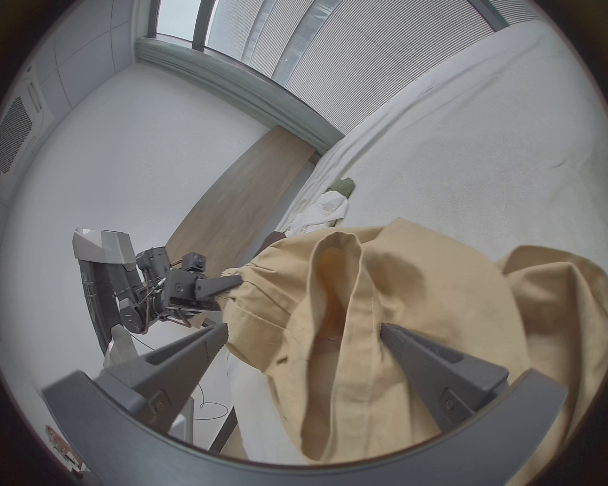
* **the surface at (287, 112) farther than the surface at (256, 279) by:** 32.2 inches.
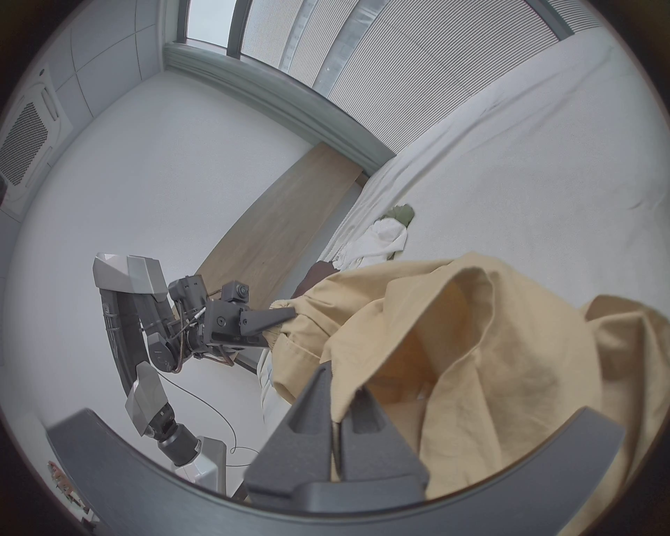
* **the surface at (253, 184) farther than the surface at (201, 309) by:** 30.3 inches.
